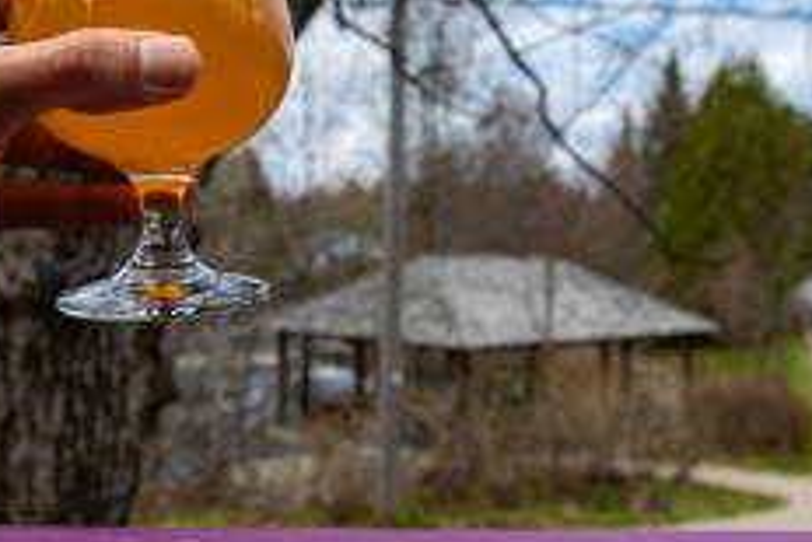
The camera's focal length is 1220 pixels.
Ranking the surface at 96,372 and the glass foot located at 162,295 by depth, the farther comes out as the surface at 96,372.
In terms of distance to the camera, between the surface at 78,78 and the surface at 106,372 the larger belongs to the surface at 106,372.
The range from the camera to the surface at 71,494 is 0.58 m.
